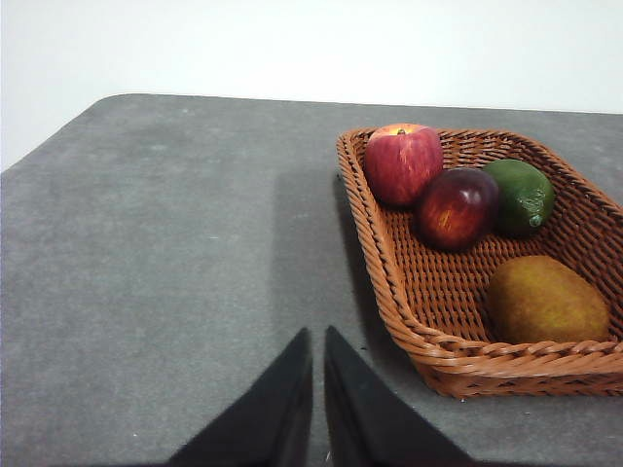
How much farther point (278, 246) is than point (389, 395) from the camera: 11in.
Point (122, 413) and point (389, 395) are 8in apart.
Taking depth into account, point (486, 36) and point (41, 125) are 27in apart.
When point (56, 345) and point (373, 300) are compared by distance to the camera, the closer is point (56, 345).
